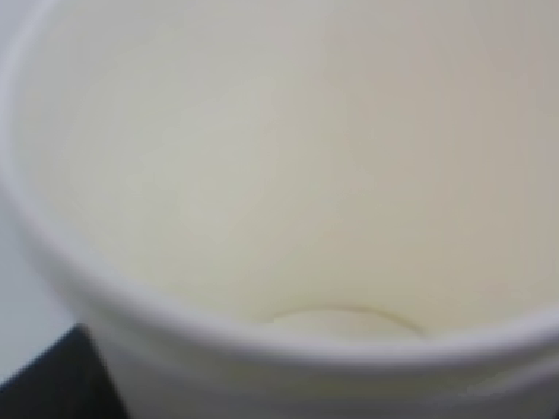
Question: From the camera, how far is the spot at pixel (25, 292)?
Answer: 9.3 inches.

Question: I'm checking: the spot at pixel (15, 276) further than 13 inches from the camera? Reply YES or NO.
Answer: NO.

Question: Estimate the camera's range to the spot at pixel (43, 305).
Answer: 9.2 inches.

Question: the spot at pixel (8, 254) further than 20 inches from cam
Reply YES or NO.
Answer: NO.

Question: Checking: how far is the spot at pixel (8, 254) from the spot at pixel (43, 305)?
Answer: 1.1 inches.

